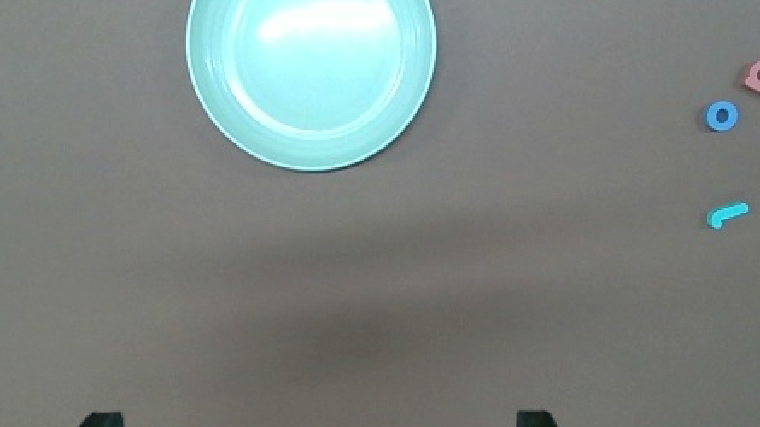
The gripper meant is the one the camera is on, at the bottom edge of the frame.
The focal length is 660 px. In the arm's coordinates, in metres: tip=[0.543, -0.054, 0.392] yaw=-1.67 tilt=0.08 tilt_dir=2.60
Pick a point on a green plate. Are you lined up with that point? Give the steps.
Green plate: at (313, 43)
Where the gripper would land: (367, 174)
Offset right in the image ≈ -0.042 m
Offset up in the image ≈ 0.108 m
Image right, in the arm's axes = (cos(yaw), sin(yaw)) = (cos(-1.67), sin(-1.67)) = (-0.099, -0.995)
Image up, in the arm's axes = (-sin(yaw), cos(yaw)) = (0.995, -0.099)
Move = offset right × image right + offset up × image up = -0.042 × (-0.099, -0.995) + 0.108 × (0.995, -0.099) = (0.112, 0.031) m
Target = tip + move = (0.543, -0.054) + (0.112, 0.031) = (0.655, -0.023) m
Length of the move = √(0.112² + 0.031²) = 0.116 m
Lined up (within 0.02 m)? 0.116 ≥ 0.02, so no
